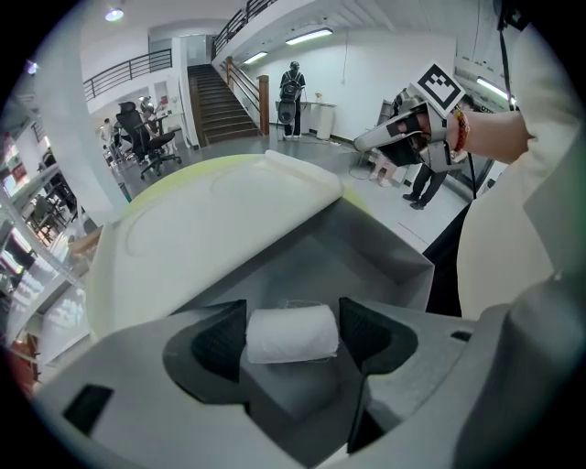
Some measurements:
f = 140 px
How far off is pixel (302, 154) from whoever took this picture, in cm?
181.1 centimeters

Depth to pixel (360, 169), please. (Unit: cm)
229.8 centimeters

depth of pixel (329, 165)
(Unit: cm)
188.5 centimeters

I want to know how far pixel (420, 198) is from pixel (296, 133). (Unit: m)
2.610 meters

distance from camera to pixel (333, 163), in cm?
193.0 centimeters

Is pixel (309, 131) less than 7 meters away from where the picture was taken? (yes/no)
Yes

